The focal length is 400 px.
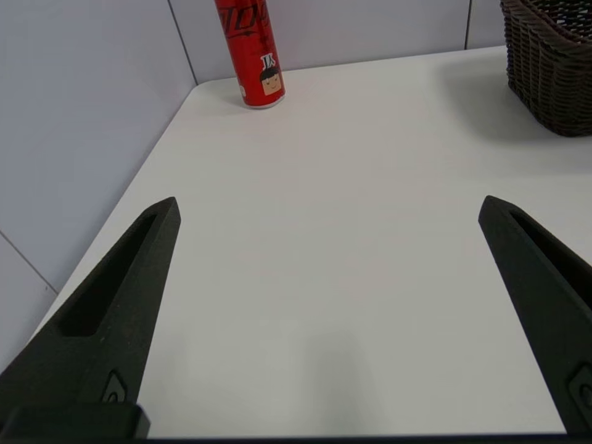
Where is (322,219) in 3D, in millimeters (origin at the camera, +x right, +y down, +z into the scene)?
(23, -2, 335)

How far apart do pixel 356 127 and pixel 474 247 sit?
0.21 meters

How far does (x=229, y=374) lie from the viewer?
24.4cm

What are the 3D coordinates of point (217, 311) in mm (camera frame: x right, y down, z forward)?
(-55, 64, 282)

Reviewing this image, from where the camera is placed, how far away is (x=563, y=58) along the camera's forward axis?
30.4cm

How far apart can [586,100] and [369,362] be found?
0.924ft

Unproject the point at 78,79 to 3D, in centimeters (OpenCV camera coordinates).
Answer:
(-20.0, -13.0, 36.9)

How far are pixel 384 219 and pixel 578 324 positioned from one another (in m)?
0.25

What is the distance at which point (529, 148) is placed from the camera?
1.166ft

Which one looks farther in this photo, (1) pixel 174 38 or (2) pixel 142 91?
(1) pixel 174 38

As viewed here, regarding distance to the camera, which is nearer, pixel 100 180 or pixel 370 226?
pixel 370 226

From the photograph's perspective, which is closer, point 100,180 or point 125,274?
point 125,274

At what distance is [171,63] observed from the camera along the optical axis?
549mm

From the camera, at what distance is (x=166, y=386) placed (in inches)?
9.66

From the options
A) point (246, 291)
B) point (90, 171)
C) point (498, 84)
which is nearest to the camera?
point (246, 291)

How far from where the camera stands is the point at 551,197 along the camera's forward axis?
1.006 feet

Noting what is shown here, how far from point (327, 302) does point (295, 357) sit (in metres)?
0.04

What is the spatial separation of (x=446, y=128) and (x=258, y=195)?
204 mm

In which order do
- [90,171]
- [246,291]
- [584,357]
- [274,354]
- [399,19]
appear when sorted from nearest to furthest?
[584,357], [274,354], [246,291], [90,171], [399,19]

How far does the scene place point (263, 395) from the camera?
0.23m

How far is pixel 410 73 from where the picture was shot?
0.52 meters

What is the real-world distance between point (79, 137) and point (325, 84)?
0.31m

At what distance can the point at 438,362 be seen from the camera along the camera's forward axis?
225 millimetres
